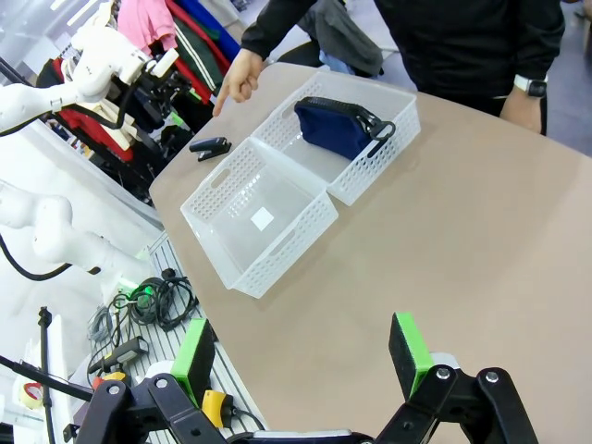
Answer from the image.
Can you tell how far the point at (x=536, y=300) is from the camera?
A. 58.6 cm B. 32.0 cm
B.
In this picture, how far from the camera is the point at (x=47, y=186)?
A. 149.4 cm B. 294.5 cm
A.
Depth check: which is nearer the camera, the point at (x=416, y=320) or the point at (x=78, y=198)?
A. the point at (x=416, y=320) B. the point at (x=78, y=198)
A.
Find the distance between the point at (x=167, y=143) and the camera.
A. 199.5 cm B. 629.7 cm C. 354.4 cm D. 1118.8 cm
C.
